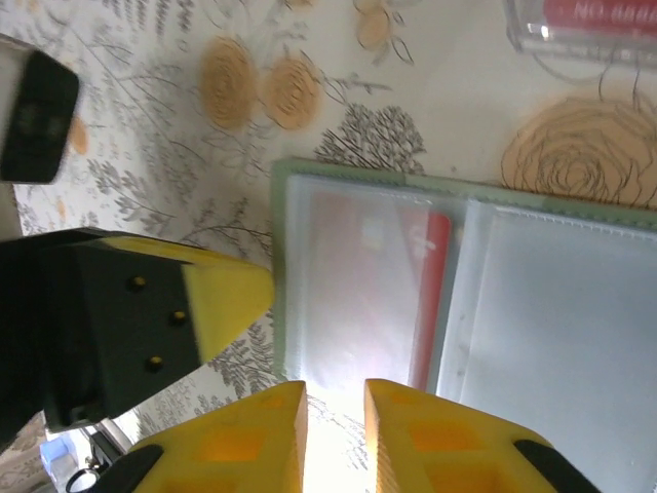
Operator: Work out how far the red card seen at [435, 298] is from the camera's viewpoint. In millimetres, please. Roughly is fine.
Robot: about 129mm
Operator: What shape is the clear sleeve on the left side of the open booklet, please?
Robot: It is rectangular.
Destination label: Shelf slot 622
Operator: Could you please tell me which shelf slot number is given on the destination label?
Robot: The shelf slot number given is 622.
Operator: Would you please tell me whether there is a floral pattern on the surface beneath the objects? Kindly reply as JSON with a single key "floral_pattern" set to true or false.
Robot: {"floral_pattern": true}
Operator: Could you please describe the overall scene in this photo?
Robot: An open booklet or wallet with clear plastic sleeves and a green edge lies on a cloth or covering printed with flowers and leaves. Yellow gripper fingers reach in from the bottom edge, and a black and yellow device is at the left. Part of a clear case with something red inside shows at the top right.
